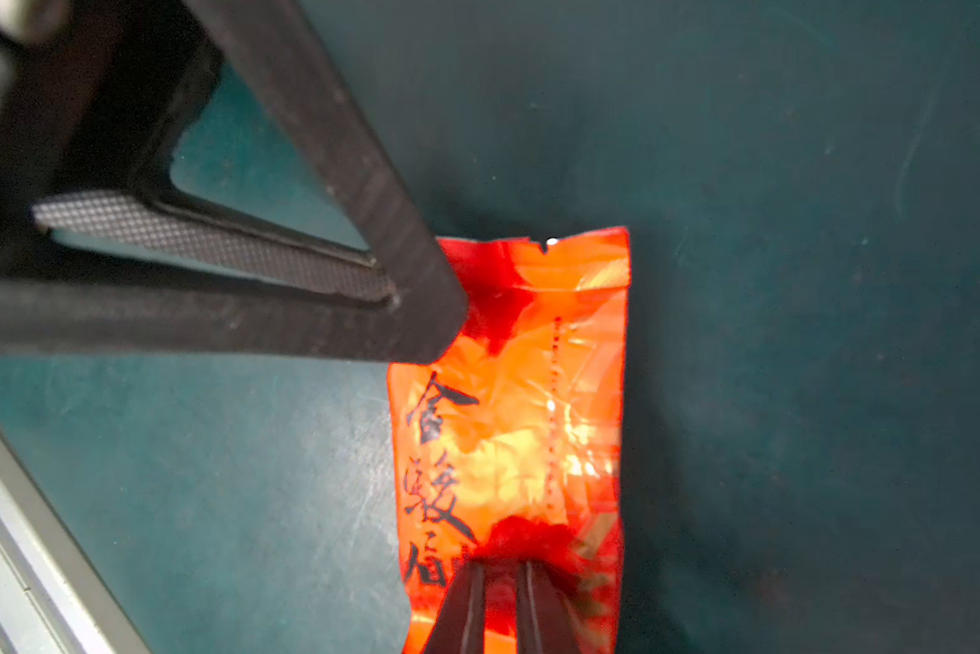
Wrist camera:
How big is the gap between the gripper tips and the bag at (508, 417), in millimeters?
38 mm.

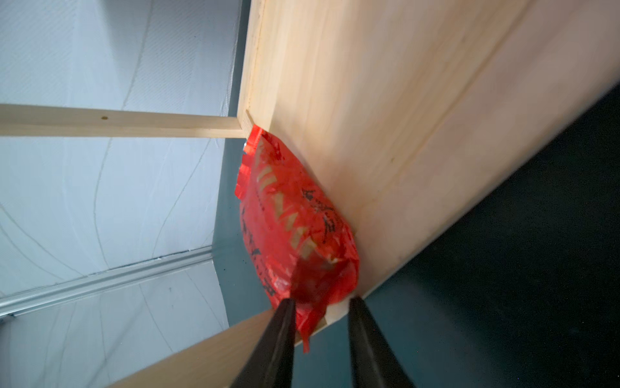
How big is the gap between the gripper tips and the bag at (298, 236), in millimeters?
35 mm.

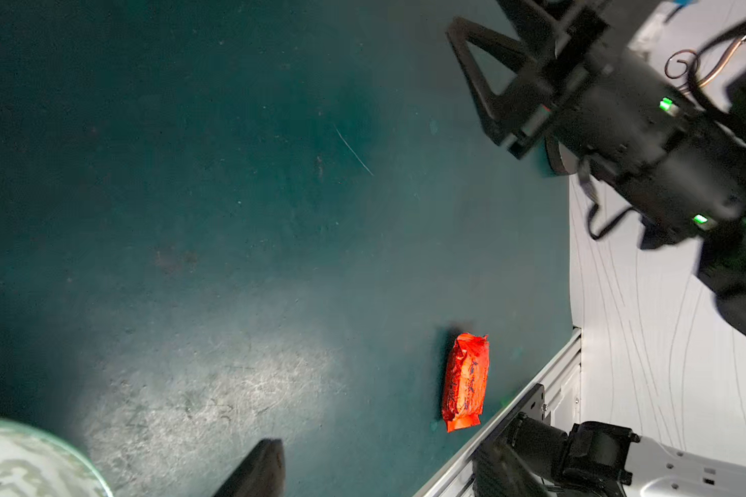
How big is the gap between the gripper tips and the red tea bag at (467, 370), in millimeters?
265 mm.

